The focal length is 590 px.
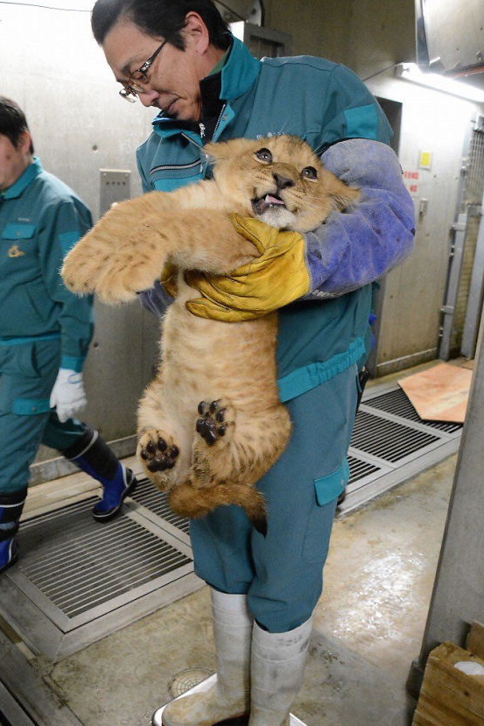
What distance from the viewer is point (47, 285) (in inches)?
112

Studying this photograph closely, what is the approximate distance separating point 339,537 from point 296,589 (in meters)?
1.88

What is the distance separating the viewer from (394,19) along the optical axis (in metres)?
5.21

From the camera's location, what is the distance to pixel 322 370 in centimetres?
152

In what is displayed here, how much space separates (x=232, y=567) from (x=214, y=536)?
0.35 feet

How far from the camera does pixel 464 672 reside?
1.94m

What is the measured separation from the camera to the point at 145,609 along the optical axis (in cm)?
271

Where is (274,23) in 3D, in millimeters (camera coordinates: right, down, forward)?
(237, -2480, 4346)

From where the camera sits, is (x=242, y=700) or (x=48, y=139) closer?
(x=242, y=700)

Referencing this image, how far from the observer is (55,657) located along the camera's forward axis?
7.88ft

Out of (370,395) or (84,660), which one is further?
(370,395)

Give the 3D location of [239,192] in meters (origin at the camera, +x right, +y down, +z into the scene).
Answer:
(-0.01, -0.38, 1.33)

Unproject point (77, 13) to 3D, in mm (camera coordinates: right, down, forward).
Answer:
(-933, -1980, 3375)

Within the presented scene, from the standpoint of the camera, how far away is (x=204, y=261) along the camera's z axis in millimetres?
1171

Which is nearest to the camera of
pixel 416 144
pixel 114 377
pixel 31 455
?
pixel 31 455

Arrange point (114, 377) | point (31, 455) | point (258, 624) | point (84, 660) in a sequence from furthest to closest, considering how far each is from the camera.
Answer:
point (114, 377), point (31, 455), point (84, 660), point (258, 624)

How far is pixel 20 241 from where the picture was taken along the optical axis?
2.80 m

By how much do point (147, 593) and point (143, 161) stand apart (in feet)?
6.56

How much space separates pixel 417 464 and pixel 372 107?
3.36 metres

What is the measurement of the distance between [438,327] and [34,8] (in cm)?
523

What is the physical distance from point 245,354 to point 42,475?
2.84m

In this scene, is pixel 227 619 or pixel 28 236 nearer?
pixel 227 619

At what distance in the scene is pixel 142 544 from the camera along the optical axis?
10.6ft
